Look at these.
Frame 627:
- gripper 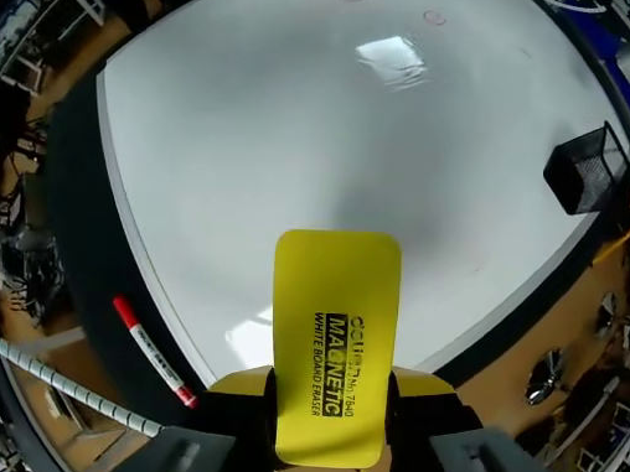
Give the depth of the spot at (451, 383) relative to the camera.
Approximately 21.0 cm.
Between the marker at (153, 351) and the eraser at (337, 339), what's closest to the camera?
The eraser.
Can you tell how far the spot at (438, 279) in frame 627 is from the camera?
Approximately 21.4 cm.
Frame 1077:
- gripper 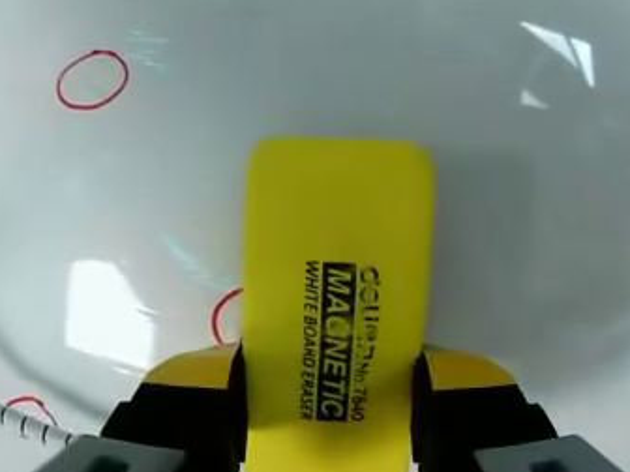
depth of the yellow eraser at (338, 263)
Approximately 9.4 cm.
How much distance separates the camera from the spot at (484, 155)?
Approximately 12.6 cm.
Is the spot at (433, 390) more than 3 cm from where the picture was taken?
Yes.
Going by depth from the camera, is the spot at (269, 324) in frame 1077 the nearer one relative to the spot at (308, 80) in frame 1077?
Yes.
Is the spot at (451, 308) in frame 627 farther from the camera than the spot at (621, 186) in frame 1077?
Yes.
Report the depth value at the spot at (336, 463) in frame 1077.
Approximately 9.6 cm.
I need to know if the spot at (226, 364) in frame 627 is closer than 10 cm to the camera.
No.
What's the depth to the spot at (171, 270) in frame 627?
Approximately 22.1 cm.
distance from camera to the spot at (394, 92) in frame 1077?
Approximately 12.6 cm.
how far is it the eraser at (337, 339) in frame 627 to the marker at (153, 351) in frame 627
Approximately 23.0 cm.
